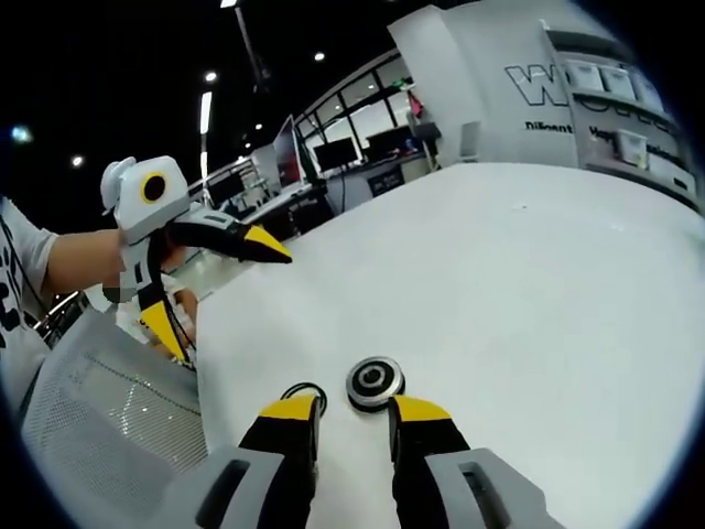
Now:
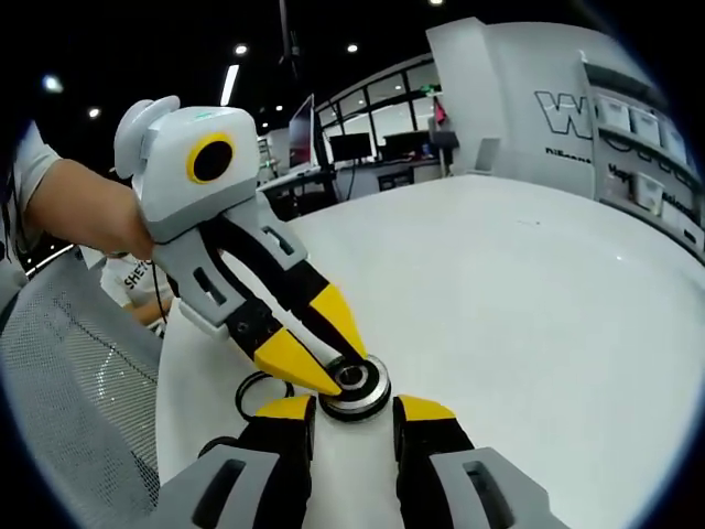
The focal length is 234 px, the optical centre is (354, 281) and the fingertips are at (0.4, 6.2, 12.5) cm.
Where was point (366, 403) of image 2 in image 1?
[385, 396]
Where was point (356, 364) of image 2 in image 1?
[374, 365]
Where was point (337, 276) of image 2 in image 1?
[344, 287]
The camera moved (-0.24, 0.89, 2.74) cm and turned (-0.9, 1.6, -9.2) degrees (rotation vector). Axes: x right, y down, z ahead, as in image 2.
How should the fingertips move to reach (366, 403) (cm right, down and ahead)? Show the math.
In image 1: (385, 396)
Lens distortion: too large to triangulate
Depth ≈ 11.0 cm
Right of the camera ≈ 0.6 cm
Down from the camera ≈ 6.4 cm
Offset = (right, down, depth) - fingertips = (0.6, 6.4, 11.0) - (0.4, 6.2, 12.5) = (0.2, 0.2, -1.5) cm
Between the fingers? yes
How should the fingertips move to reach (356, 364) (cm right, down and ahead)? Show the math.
In image 1: (374, 365)
Lens distortion: small
With the camera's turn undone = (374, 365) rotated by (0.9, -1.6, 9.2) degrees = (354, 362)
Shift in x = 354 - 356 = -2 px, too small to triangulate
Depth ≈ 13.1 cm
Right of the camera ≈ 0.1 cm
Down from the camera ≈ 4.9 cm
Offset = (right, down, depth) - fingertips = (0.1, 4.9, 13.1) - (0.4, 6.2, 12.5) = (-0.3, -1.3, 0.6) cm
Between the fingers? maybe
